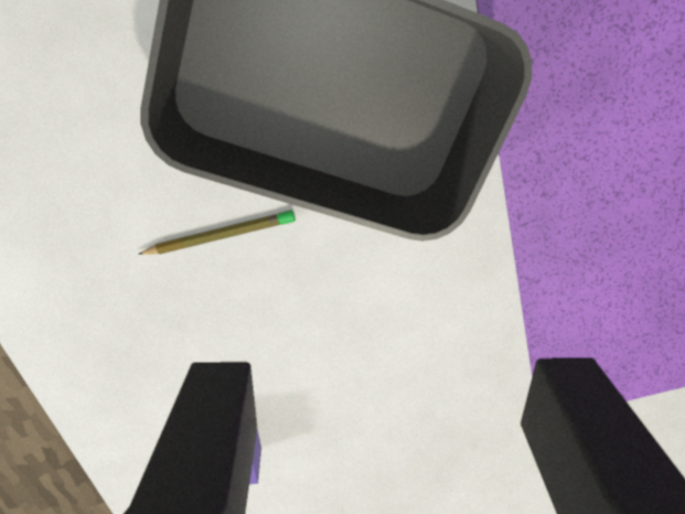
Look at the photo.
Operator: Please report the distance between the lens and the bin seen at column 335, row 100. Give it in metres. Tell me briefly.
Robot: Roughly 0.306 m from the viewpoint.
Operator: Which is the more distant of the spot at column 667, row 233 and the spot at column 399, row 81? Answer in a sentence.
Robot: That's the spot at column 667, row 233.
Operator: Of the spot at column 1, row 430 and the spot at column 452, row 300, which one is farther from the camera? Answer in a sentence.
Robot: The spot at column 1, row 430 is farther.
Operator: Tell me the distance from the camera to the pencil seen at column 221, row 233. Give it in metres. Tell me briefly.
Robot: Estimated at 0.337 m.
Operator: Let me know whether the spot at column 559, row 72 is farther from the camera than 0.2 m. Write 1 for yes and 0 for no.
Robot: 1
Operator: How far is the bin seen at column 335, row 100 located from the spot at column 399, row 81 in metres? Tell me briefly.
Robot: About 0.038 m, straight-line.
